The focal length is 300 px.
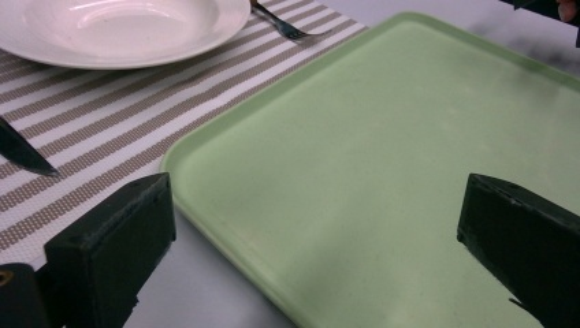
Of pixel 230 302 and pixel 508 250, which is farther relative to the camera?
pixel 230 302

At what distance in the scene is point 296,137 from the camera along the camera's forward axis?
0.727 feet

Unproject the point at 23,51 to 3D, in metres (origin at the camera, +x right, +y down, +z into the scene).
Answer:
(-0.173, -0.074, 0.192)

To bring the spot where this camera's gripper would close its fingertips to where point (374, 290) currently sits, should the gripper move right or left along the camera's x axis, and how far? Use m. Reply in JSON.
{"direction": "right", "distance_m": 0.035}

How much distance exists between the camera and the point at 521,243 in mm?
70

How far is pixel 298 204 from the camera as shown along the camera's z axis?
185 millimetres

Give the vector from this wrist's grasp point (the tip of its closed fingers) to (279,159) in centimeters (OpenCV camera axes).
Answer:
(-1.7, -1.1, 9.3)

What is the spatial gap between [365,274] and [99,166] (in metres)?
0.173

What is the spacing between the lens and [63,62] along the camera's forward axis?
18.9 cm

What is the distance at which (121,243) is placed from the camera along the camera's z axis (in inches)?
2.41

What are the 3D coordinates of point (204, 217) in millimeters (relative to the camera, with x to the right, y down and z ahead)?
(-49, 31, 171)

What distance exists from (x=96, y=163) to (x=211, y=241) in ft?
0.314

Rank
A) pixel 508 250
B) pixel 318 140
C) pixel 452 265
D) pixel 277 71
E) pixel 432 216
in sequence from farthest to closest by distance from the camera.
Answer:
pixel 277 71 → pixel 318 140 → pixel 432 216 → pixel 452 265 → pixel 508 250

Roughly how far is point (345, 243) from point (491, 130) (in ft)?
0.600

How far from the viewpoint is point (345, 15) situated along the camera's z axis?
0.372 m

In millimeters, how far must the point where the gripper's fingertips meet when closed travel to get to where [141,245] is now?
64

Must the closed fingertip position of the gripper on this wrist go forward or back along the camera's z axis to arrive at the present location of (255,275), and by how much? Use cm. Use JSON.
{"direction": "forward", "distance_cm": 3.2}

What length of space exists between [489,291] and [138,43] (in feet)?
1.042

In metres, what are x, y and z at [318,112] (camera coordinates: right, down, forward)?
(0.023, -0.042, 0.242)

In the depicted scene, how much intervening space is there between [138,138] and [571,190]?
316mm

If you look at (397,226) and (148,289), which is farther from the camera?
(397,226)

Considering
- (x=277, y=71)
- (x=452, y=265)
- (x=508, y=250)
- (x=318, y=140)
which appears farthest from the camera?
(x=277, y=71)

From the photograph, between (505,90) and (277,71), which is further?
(505,90)

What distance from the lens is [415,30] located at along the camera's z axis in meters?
0.366

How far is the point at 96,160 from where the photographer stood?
0.616 ft

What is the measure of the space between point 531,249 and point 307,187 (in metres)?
0.134

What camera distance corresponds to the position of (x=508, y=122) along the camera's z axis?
267 mm
